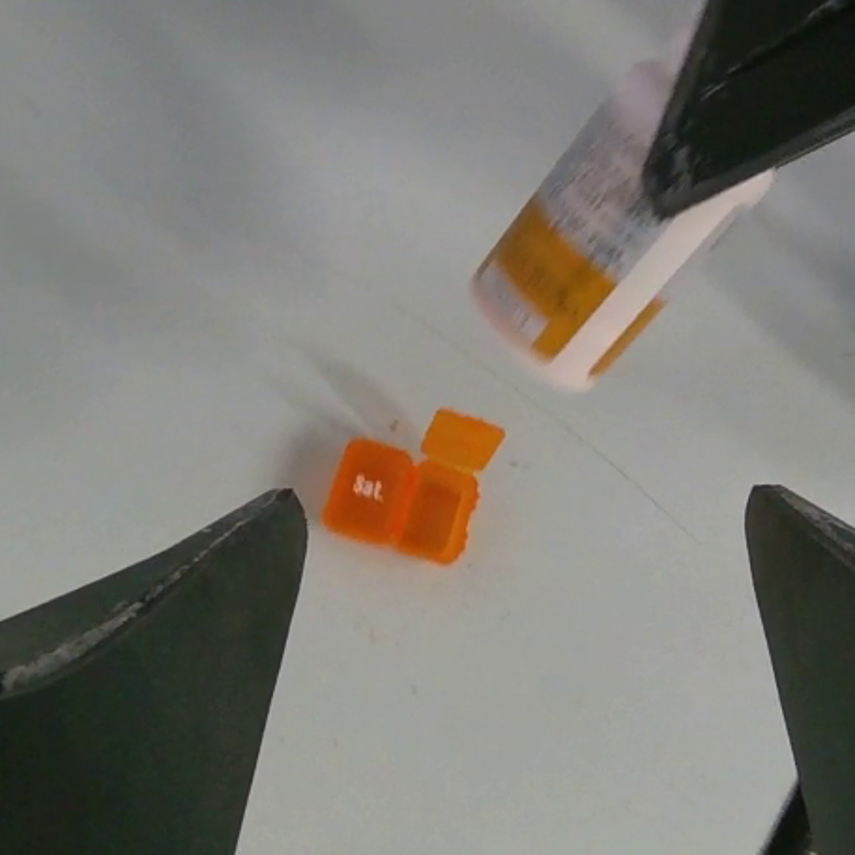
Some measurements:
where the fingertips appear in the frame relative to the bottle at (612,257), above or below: below
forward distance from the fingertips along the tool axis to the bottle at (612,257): 8 centimetres
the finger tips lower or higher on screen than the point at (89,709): higher
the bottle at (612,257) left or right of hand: right
